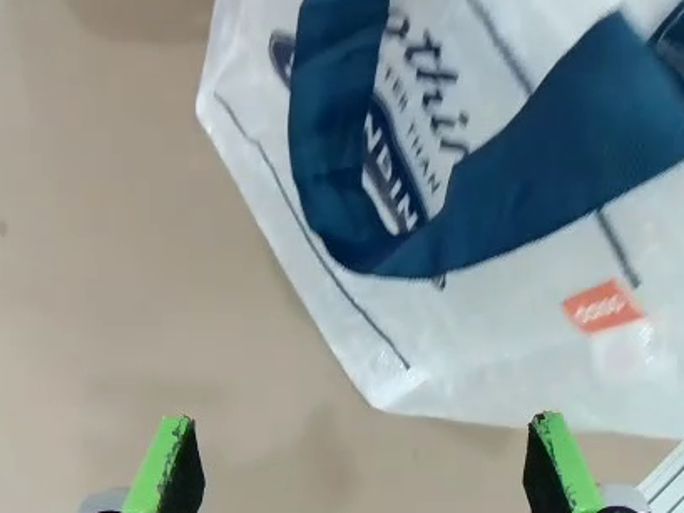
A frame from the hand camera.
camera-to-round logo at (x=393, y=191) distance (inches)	11
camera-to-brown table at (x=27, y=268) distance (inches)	15
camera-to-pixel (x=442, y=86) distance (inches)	9
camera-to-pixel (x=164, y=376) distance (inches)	15
